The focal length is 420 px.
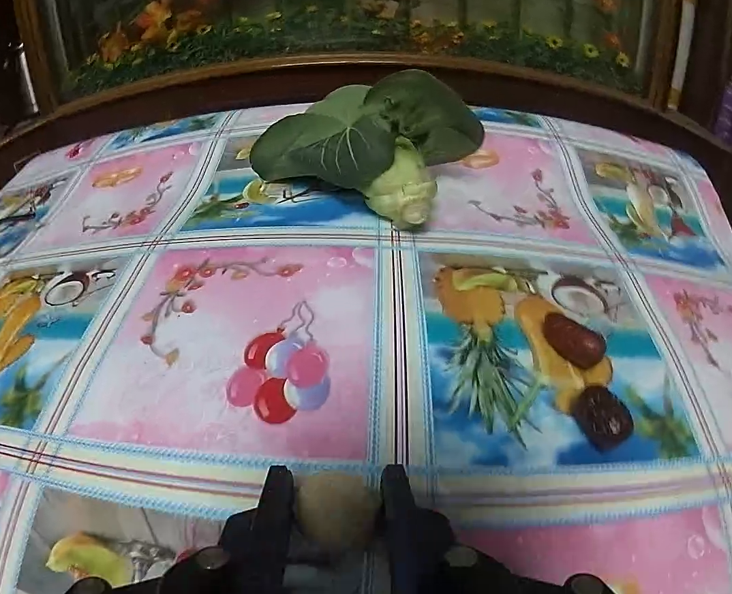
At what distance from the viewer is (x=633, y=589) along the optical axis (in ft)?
0.296

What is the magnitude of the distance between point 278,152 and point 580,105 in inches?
40.07

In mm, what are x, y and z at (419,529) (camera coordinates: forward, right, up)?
(84, 13, -52)

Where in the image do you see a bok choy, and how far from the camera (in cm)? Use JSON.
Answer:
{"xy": [375, 141], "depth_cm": 22.3}

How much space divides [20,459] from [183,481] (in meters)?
0.080

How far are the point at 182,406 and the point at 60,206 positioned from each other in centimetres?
27.3

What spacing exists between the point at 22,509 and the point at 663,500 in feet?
0.799

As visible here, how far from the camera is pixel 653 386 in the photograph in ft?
0.511

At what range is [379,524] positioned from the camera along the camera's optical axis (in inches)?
4.24

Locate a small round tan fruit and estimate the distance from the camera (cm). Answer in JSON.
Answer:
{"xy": [337, 516], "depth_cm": 10.2}

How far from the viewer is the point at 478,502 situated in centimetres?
11.8

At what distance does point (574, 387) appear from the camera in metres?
0.154

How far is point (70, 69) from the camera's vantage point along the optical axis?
91.8 centimetres

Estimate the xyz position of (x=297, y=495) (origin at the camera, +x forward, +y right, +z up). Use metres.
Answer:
(0.106, -0.019, -0.055)

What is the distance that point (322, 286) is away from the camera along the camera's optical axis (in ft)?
0.651

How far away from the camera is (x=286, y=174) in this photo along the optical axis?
269 millimetres

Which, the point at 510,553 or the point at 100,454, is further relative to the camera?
the point at 100,454

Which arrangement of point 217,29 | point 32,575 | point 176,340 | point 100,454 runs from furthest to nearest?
1. point 217,29
2. point 176,340
3. point 100,454
4. point 32,575

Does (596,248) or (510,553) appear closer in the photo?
(510,553)
